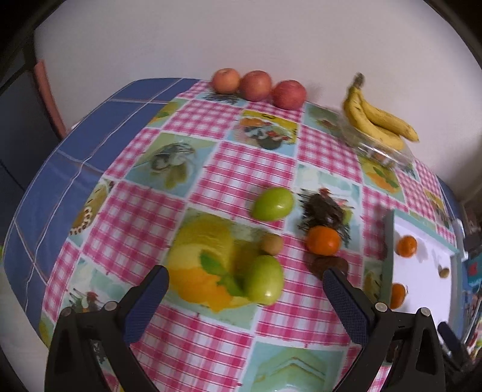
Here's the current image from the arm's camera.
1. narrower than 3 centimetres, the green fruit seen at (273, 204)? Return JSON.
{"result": false}
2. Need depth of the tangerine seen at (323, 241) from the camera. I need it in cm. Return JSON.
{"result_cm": 18.2}
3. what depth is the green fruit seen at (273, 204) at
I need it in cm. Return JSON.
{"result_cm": 20.0}
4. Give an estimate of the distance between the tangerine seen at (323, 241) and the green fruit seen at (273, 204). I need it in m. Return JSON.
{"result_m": 0.068}
